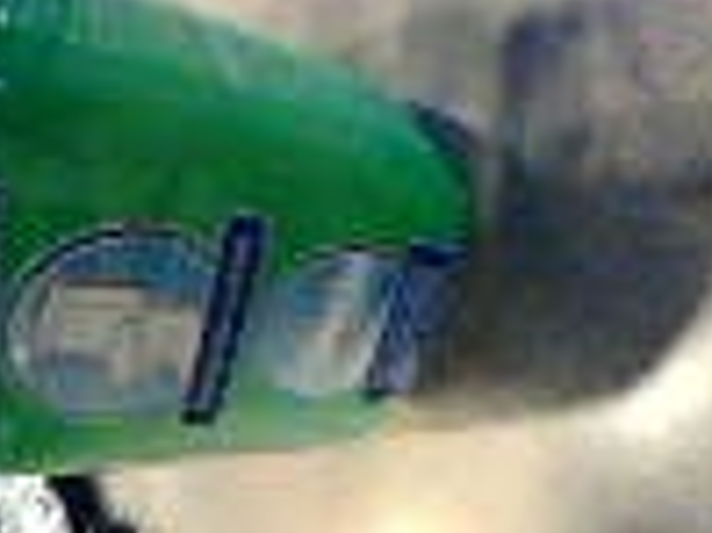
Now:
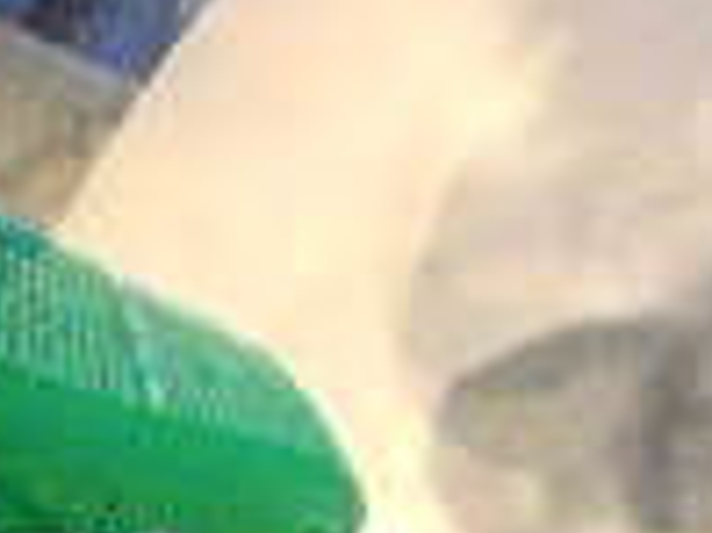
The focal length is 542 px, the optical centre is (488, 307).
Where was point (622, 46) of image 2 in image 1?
out of view
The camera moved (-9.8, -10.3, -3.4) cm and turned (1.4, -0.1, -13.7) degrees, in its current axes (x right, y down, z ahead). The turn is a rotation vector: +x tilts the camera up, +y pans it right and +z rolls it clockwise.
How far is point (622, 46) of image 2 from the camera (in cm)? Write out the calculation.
Same point in image 1: out of view, so can't triangulate
Depth ≈ 22.8 cm
